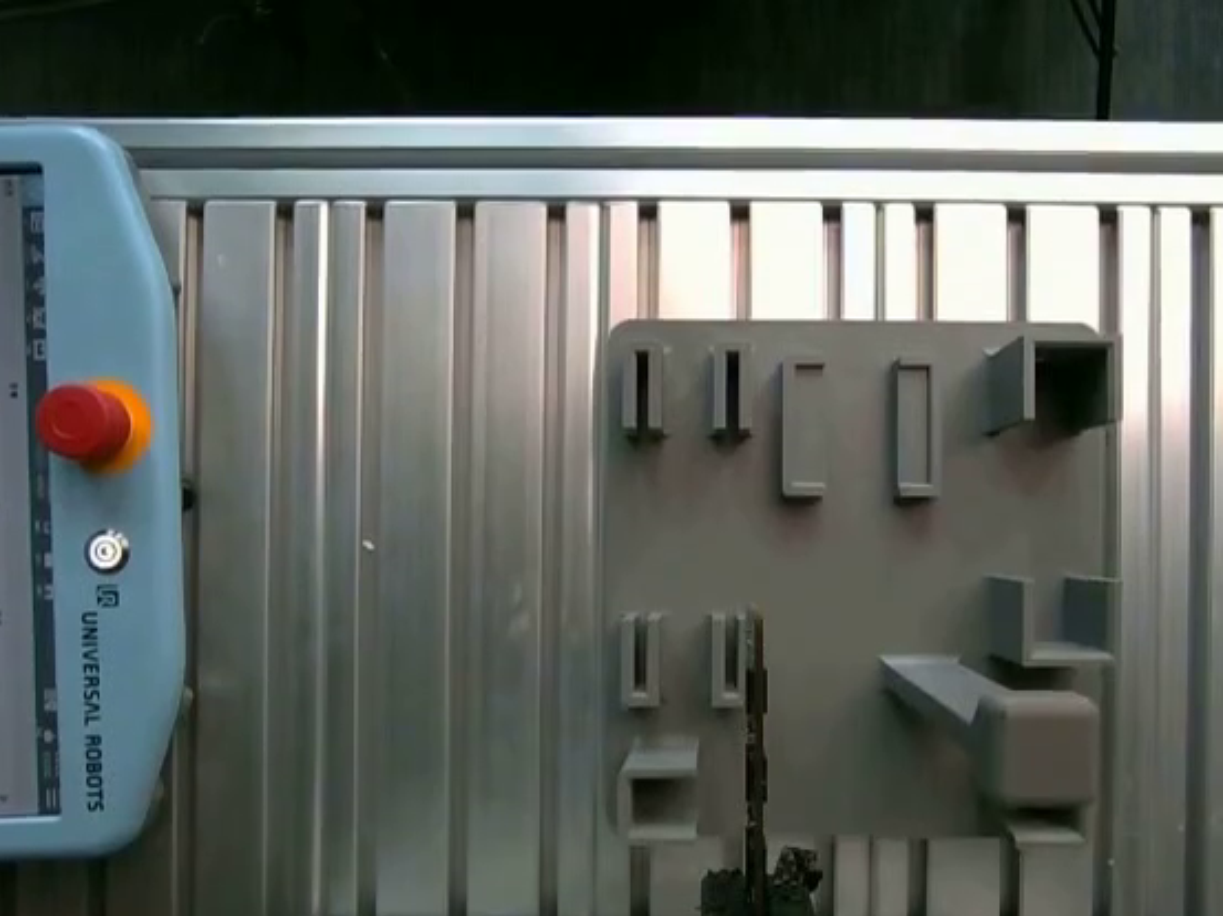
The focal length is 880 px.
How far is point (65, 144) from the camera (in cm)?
34.2
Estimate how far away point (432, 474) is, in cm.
37.4
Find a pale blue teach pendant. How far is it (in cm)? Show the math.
Pixel: (80, 667)
Edge pixels: (88, 129), (88, 855)
Span in pixels = 855 - 129 = 726 px
Physical span ≈ 28.7 cm
Depth = focal length × physical span / span in pixels = 880 × 28.7 / 726 = 34.8 cm
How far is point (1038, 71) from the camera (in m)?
1.193
